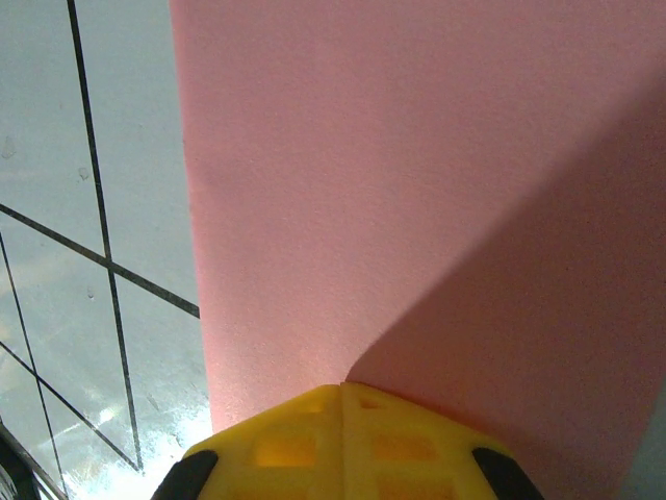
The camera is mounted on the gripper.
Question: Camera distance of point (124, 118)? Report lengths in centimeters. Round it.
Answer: 11 centimeters.

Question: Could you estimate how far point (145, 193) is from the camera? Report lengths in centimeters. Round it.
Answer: 11 centimeters.

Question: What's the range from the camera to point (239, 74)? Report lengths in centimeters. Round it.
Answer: 8 centimeters.

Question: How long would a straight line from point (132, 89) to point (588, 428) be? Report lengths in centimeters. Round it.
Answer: 12 centimeters.

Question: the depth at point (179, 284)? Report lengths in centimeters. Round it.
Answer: 12 centimeters.

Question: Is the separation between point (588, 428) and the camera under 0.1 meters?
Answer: Yes.

